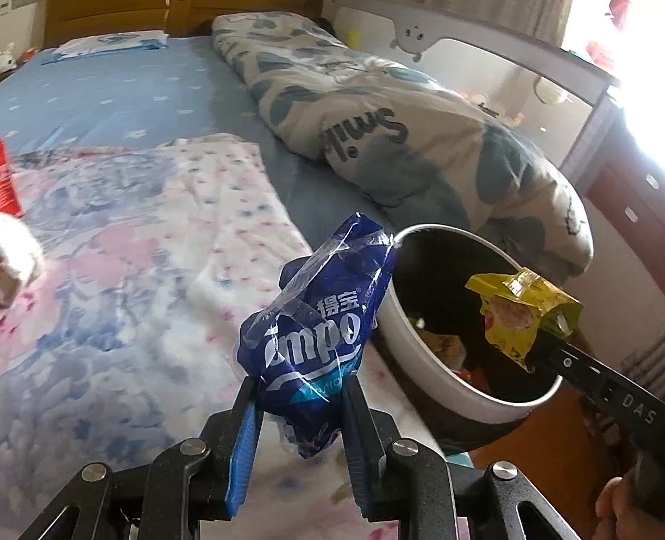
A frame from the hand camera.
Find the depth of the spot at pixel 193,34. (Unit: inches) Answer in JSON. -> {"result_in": 60.9}
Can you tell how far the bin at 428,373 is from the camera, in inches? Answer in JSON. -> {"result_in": 8.4}
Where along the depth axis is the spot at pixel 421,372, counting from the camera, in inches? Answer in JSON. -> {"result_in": 8.6}
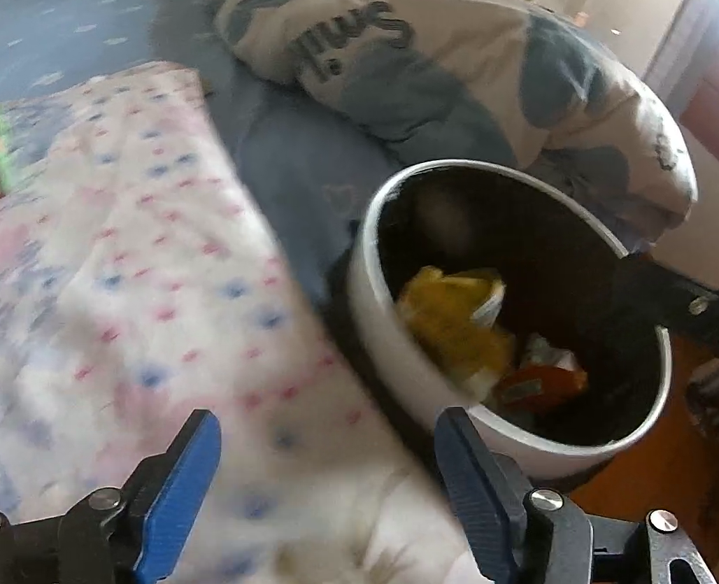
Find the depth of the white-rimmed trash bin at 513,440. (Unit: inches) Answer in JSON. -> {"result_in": 6.1}
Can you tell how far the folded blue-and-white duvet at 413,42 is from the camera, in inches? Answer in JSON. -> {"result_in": 14.3}
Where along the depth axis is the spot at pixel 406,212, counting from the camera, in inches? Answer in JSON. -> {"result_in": 10.2}
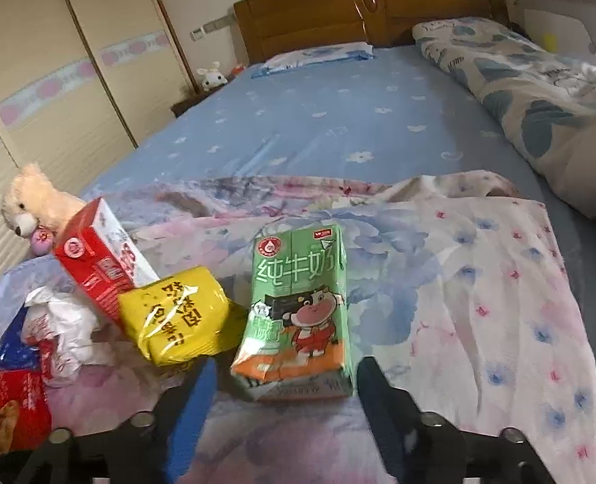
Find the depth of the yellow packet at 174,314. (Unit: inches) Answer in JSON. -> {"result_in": 4.8}
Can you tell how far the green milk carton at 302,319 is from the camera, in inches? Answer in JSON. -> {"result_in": 4.9}
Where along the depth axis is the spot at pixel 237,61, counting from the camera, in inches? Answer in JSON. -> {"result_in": 76.7}
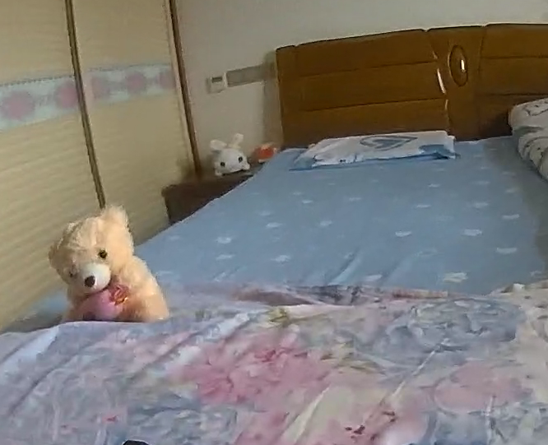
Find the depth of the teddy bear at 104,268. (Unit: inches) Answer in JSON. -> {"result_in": 27.9}
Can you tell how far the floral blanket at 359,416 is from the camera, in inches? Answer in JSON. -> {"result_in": 15.0}
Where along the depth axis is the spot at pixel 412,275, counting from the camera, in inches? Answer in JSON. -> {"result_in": 33.6}
